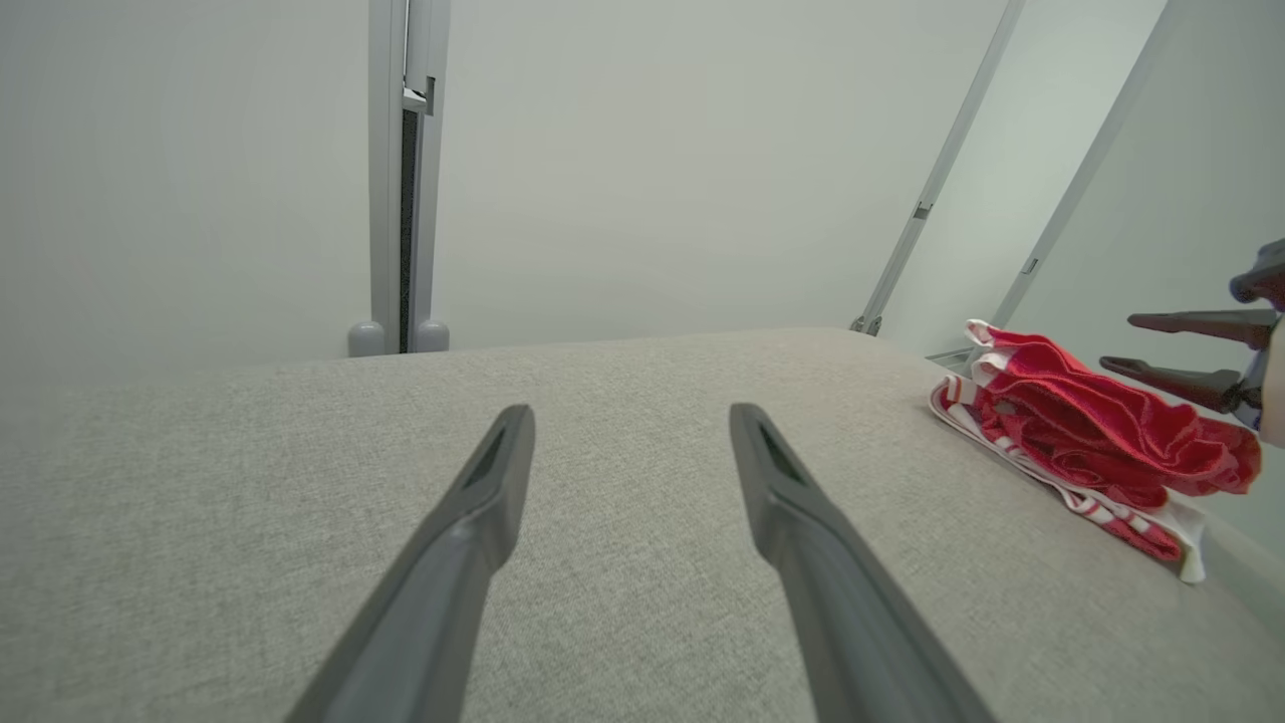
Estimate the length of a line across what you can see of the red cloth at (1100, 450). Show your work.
Actual size ~ 7.0 cm
Opposite edges: (1084, 486), (1130, 386)
Size in pixels = sqrt((1130 - 1084)**2 + (486 - 386)**2) = 110 px
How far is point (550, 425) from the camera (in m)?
0.26
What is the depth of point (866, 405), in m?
0.38
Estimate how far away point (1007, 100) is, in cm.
100.2
